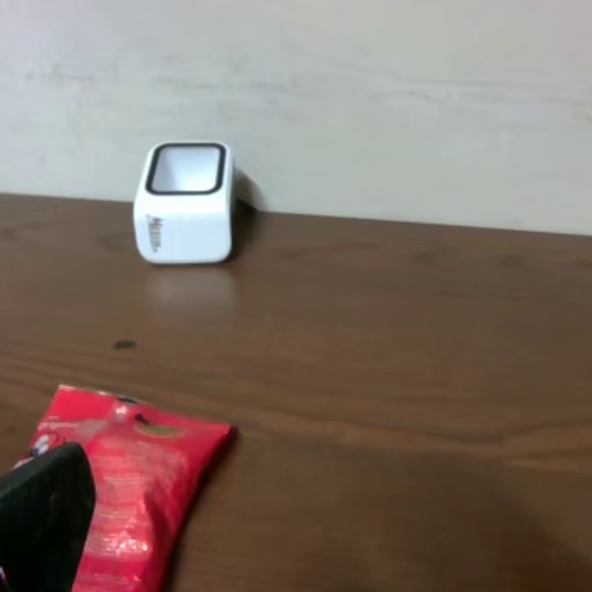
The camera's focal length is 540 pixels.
Taking image rows numbered from the bottom, is the row of the red packet at [150, 446] minus the row of the white barcode scanner at [183, 203] positive or negative?
A. positive
B. negative
B. negative
With view-space z negative in front of the camera, would the white barcode scanner at [183, 203] or the red packet at [150, 446] have a z of greater magnitude? Select the white barcode scanner at [183, 203] or the red packet at [150, 446].
A. the white barcode scanner
B. the red packet
A. the white barcode scanner
If something struck the white barcode scanner at [183, 203] on its right as seen in the photo, would the white barcode scanner at [183, 203] move toward the edge or the middle of the frame?
A. the edge
B. the middle
A. the edge
If objects were handed over in order from the top of the image to the bottom, which of the red packet at [150, 446] or the white barcode scanner at [183, 203] would be handed over last?
A. the white barcode scanner
B. the red packet
B. the red packet
If the next step is grabbing the red packet at [150, 446], which way, right or left in the camera image, should the gripper head?
A. right
B. left
B. left
